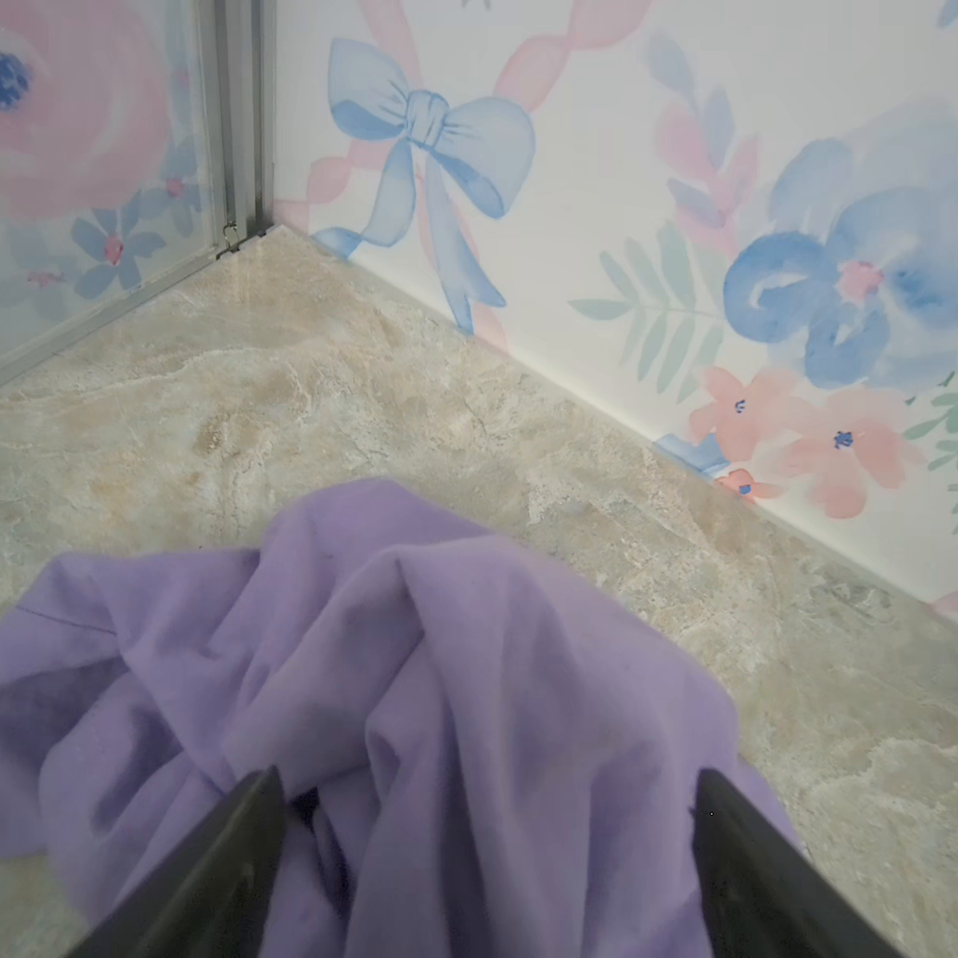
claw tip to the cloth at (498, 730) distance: 11 mm
